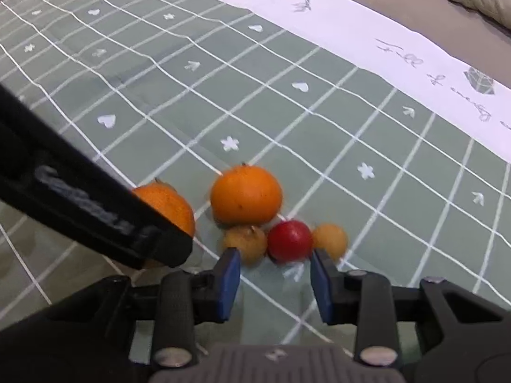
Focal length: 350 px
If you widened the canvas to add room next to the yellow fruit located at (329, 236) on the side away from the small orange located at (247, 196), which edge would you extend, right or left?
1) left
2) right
2
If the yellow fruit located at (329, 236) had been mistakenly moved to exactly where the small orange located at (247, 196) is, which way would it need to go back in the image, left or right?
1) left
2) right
2
